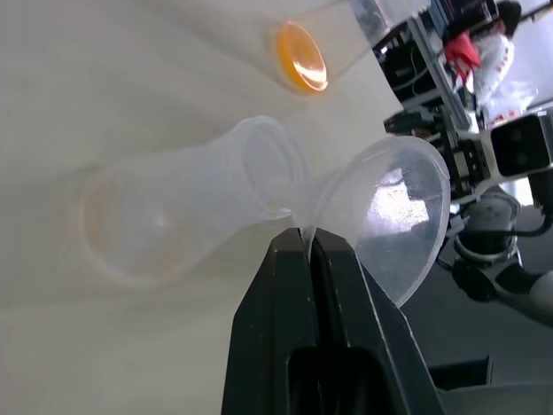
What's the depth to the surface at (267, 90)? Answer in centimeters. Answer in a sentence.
The photo places the surface at (267, 90) at a depth of 34.9 cm.
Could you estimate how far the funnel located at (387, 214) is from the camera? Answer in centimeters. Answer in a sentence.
The z-distance from the camera to the funnel located at (387, 214) is 13.1 cm.
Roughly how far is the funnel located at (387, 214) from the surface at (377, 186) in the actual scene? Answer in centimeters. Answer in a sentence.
The direct distance between the funnel located at (387, 214) and the surface at (377, 186) works out to 1.4 cm.
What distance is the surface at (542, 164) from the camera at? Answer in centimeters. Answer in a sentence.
From the lens, the surface at (542, 164) is about 27.6 cm away.
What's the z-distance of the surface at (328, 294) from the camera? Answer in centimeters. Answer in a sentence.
Seen from the camera, the surface at (328, 294) lies at a depth of 6.7 cm.
